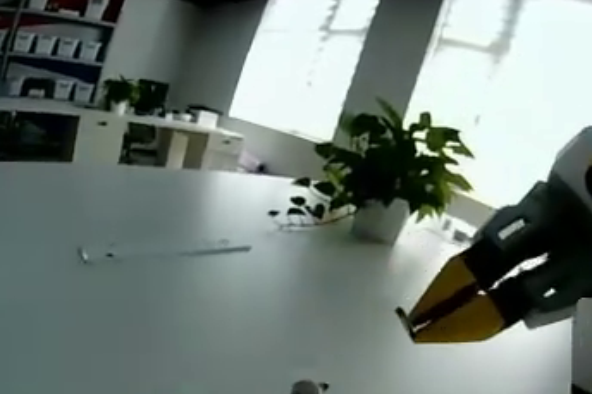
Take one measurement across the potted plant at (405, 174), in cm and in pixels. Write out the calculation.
Real span ≈ 36.9 cm
Opposite edges: (323, 158), (470, 188)
Apparent span = √((470 − 323)² + (188 − 158)²) = 150 px
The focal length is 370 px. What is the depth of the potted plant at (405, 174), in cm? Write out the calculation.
Distance from the camera = focal length × real span ÷ apparent span = 370 × 36.9 ÷ 150 = 91.0 cm
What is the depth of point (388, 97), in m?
2.766
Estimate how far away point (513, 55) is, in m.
2.170
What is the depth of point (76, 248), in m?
0.410
